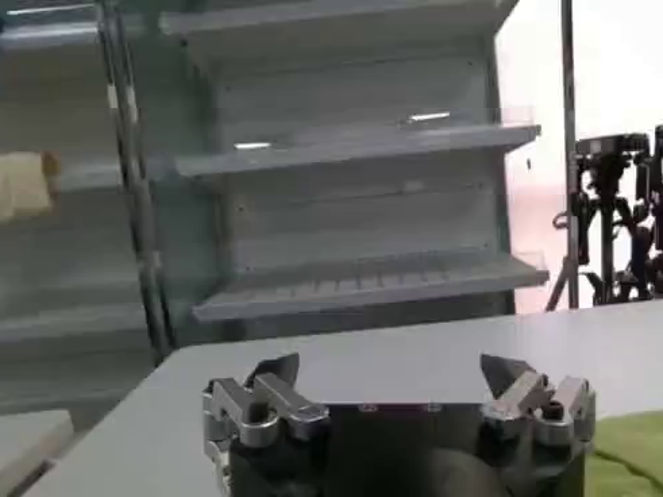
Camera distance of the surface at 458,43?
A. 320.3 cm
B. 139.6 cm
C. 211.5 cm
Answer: B
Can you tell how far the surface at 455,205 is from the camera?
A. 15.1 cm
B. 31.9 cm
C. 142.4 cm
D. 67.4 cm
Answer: C
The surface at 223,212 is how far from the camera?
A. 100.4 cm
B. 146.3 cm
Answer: B
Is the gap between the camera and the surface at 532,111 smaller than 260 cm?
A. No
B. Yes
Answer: B
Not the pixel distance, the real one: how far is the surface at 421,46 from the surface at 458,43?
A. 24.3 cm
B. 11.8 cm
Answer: B
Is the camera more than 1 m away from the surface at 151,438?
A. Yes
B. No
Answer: B
